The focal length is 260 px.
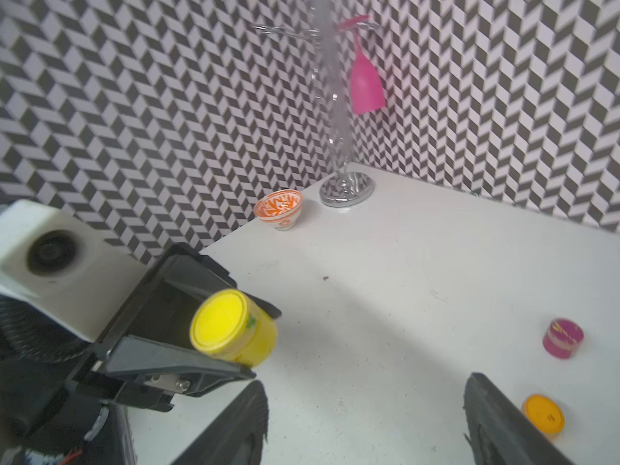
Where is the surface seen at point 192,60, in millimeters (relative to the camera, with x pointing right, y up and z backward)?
(-232, 327, -593)

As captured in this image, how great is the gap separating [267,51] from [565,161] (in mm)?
669

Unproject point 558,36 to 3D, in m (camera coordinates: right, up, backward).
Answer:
(0.367, 0.273, -0.339)

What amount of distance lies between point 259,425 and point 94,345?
14.4 centimetres

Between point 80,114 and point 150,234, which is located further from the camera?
point 150,234

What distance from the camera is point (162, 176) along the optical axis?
2.060ft

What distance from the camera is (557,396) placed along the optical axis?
9.59 inches

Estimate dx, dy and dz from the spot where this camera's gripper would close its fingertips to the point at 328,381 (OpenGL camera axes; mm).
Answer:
(11, -128, -239)

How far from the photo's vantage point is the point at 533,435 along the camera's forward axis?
0.180 feet

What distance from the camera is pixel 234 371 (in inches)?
5.65

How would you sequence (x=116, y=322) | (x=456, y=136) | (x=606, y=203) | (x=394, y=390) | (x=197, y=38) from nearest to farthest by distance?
(x=116, y=322)
(x=394, y=390)
(x=606, y=203)
(x=456, y=136)
(x=197, y=38)

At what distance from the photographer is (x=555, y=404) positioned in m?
0.220

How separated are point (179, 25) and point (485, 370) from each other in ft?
2.482

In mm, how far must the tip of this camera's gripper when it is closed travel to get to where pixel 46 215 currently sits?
154

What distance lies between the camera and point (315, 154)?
831mm

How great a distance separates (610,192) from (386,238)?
37.7 centimetres

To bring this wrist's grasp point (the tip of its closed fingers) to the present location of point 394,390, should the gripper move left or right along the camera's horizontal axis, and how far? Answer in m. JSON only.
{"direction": "right", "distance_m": 0.089}

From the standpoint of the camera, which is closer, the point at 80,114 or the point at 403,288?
the point at 403,288

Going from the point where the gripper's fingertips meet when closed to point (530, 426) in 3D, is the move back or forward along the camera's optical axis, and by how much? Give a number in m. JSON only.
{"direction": "back", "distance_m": 0.035}

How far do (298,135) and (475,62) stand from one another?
1.534 feet

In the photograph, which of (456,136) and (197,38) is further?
(197,38)

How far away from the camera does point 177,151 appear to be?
0.628m

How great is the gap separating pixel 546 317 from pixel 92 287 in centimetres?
48.5

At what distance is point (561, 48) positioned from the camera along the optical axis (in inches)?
13.43

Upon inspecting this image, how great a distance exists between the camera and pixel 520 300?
34.1 cm

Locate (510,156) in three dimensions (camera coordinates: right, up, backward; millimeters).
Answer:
(396, 140, -460)

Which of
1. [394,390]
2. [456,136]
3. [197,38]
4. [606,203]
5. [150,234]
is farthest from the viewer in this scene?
[150,234]
